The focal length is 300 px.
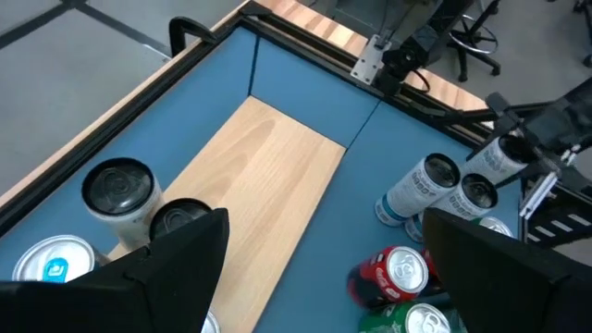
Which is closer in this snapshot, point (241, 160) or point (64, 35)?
point (241, 160)

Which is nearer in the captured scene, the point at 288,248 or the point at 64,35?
the point at 288,248

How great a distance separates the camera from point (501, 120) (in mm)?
454

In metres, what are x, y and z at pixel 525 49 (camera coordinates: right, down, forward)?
(2.040, -1.078, 2.656)

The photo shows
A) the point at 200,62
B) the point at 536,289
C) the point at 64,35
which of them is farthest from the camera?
the point at 64,35

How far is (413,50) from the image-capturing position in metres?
0.570

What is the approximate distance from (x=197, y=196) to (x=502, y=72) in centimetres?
271.2

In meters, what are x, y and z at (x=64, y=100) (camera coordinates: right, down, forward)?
(-1.055, -0.311, 1.333)

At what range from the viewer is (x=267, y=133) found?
1.643 feet

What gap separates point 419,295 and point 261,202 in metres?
0.273

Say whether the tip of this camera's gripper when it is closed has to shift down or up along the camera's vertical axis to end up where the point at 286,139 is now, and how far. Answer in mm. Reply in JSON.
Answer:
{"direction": "up", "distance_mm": 70}

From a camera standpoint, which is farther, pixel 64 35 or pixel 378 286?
pixel 64 35

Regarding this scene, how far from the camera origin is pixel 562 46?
9.464 feet

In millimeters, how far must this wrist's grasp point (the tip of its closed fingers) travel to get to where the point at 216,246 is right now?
39

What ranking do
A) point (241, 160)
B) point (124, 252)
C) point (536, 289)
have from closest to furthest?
point (536, 289)
point (124, 252)
point (241, 160)

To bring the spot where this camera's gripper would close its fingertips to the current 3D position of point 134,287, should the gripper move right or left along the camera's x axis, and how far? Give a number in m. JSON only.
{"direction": "left", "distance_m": 0.041}

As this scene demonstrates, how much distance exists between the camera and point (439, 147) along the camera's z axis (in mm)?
655

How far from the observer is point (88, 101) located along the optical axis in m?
1.362

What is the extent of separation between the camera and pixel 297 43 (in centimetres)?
69.2

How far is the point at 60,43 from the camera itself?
1.482 metres

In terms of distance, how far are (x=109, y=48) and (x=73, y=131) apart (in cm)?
54.4

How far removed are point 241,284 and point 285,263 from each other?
0.206 ft

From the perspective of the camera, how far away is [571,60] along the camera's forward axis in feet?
9.080

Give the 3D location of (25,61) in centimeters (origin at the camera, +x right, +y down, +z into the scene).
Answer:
(-127.0, -50.2, 137.8)

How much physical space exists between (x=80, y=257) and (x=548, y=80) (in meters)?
3.267

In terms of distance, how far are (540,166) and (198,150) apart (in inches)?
20.58

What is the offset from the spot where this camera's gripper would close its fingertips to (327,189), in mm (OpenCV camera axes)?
(41, 15, 419)
